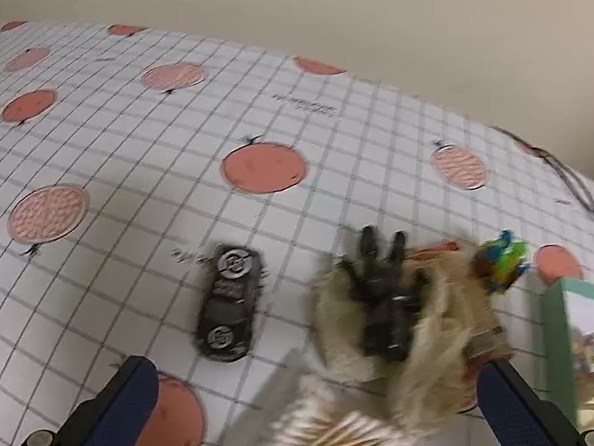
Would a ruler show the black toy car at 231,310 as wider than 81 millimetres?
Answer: No
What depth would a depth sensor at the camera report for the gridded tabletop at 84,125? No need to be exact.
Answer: 296 millimetres
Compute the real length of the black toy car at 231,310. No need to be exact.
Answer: 68 millimetres
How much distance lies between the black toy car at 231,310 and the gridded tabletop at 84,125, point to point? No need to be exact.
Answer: 250 millimetres
